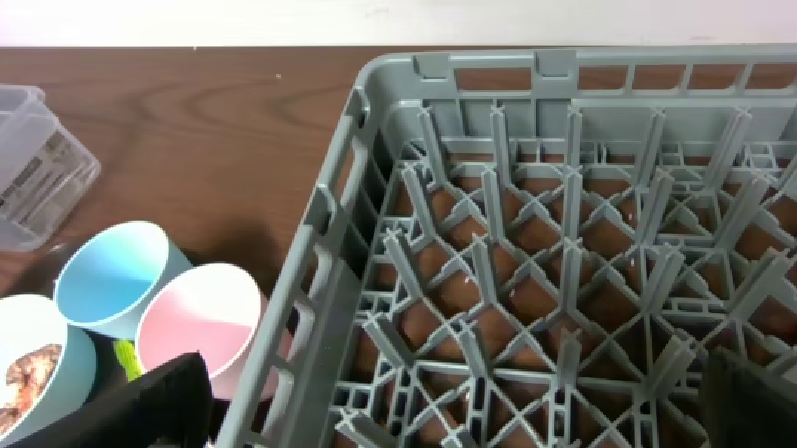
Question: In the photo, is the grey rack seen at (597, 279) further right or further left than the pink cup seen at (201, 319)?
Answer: right

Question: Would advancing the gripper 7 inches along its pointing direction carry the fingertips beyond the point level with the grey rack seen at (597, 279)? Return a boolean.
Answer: false

